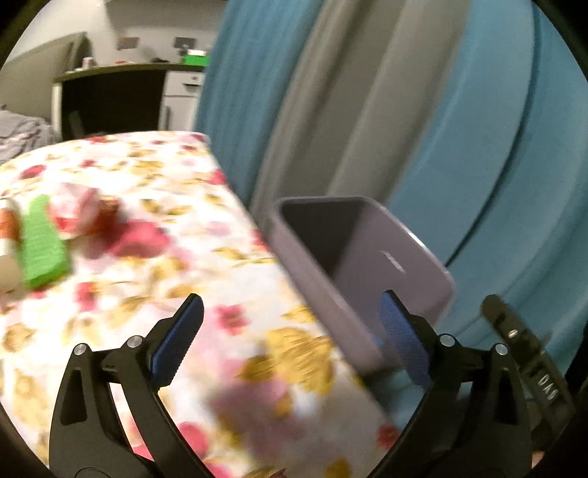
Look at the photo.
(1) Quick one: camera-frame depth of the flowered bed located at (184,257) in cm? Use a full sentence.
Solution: From where the picture was taken, the flowered bed located at (184,257) is about 21.1 cm away.
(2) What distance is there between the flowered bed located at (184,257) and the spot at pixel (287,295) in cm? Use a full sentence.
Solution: The distance separating the flowered bed located at (184,257) and the spot at pixel (287,295) is roughly 11.3 cm.
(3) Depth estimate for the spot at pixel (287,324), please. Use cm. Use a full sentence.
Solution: In camera coordinates, the spot at pixel (287,324) has a depth of 19.6 cm.
